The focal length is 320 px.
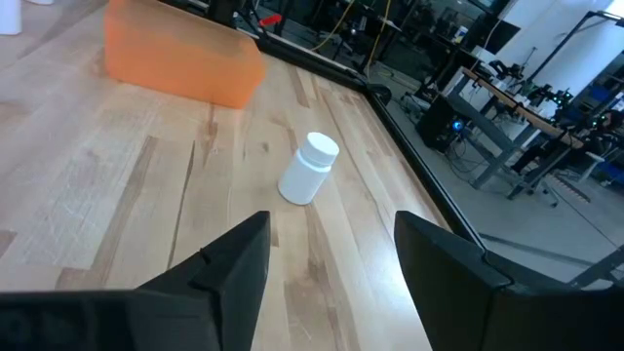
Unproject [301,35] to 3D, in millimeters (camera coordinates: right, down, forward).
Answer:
(-103, -1903, 4378)

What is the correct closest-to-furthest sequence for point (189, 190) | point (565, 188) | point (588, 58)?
point (189, 190), point (588, 58), point (565, 188)

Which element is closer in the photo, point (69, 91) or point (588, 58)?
point (69, 91)

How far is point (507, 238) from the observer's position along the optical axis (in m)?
2.484

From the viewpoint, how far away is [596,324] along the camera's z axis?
42 millimetres

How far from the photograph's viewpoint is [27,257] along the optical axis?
0.184 metres

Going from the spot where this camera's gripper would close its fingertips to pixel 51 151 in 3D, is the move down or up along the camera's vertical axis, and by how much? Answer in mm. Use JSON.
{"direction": "up", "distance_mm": 36}

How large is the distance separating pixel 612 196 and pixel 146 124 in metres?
5.499

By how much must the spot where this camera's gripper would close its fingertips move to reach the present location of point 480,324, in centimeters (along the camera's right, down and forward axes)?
(2.4, 1.2, -4.5)

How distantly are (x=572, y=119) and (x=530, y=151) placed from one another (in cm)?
46.8

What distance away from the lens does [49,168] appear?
235 mm

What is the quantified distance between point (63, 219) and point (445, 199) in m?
0.455

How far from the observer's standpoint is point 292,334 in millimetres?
222

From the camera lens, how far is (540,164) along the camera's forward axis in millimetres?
3129

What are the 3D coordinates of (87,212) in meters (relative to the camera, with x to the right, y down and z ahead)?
(-0.157, 0.027, 0.223)

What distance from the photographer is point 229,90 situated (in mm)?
411

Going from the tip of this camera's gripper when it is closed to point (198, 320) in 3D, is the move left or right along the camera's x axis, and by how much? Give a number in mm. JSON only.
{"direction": "left", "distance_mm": 28}

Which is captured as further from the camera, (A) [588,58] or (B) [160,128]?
(A) [588,58]

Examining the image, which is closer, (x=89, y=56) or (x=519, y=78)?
(x=89, y=56)

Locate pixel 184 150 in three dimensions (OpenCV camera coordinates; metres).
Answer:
(-0.126, -0.023, 0.321)

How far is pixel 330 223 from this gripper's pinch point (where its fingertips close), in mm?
231

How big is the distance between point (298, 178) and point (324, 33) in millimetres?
4499

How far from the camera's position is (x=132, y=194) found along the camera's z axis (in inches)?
9.91

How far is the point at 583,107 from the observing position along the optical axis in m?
2.835

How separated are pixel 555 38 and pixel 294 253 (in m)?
4.483

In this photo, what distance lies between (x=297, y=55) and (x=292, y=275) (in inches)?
22.58

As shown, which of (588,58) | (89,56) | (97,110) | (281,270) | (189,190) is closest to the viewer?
(281,270)
